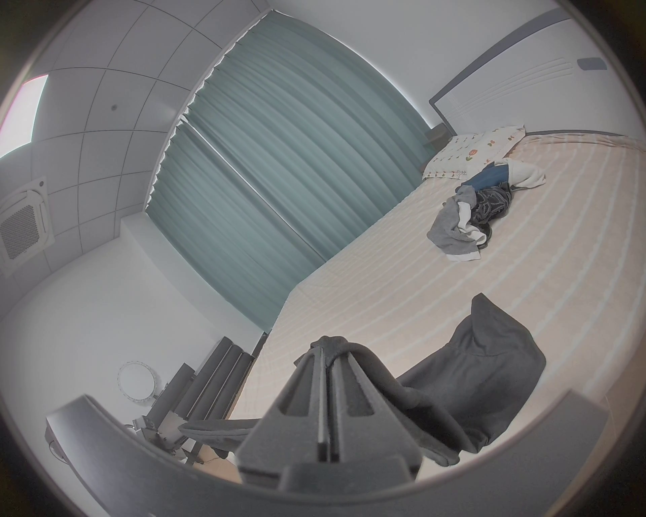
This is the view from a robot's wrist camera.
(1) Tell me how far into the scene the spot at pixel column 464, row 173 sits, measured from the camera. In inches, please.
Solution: 26.6 in
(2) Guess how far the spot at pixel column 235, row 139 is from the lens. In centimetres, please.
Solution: 150.6 cm
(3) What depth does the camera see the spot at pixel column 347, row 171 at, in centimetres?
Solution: 154.0 cm
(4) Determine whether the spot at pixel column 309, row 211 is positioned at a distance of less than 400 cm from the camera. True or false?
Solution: True
